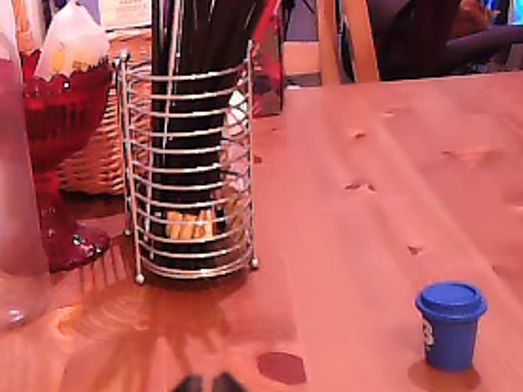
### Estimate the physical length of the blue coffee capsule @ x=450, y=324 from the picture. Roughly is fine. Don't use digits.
five centimetres

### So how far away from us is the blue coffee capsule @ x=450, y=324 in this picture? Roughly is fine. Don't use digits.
forty-nine centimetres

